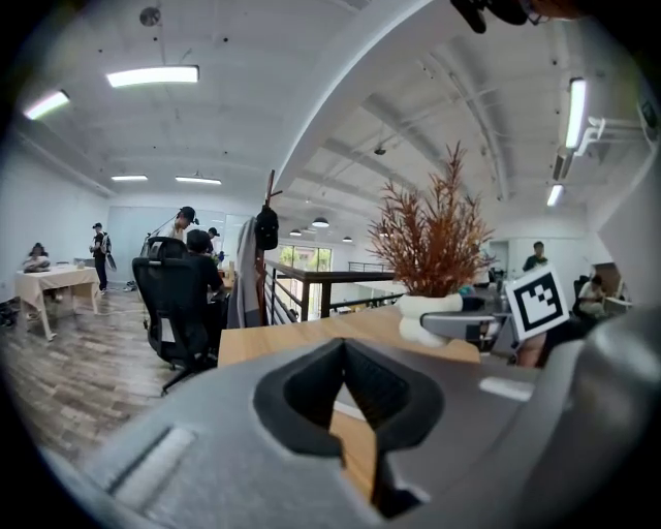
The spot at pixel (388, 350) is how far from the camera in meters? Answer in a sentence.
Along the camera's viewing axis, the spot at pixel (388, 350) is 0.08 m out.
Which one's further back, the spot at pixel (300, 163) or the spot at pixel (320, 279)? Answer in a sentence.
For the spot at pixel (300, 163) versus the spot at pixel (320, 279), the deeper object is the spot at pixel (300, 163).
What's farther from the viewpoint: the spot at pixel (352, 148) or the spot at pixel (310, 178)? Answer in a sentence.
Between the spot at pixel (352, 148) and the spot at pixel (310, 178), the object deeper in the scene is the spot at pixel (310, 178).
Give me the range from the camera to the spot at pixel (224, 160). [meters] Answer in a sentence.
From the lens, the spot at pixel (224, 160) is about 3.21 m away.
Is the spot at pixel (371, 178) at less than 7.6 m from the camera? Write 1 for yes and 0 for no.
1
From the spot at pixel (371, 178), how far is the spot at pixel (300, 163) in meters? Answer in a sentence.
The real-world distance between the spot at pixel (371, 178) and the spot at pixel (300, 163) is approximately 3.45 m.
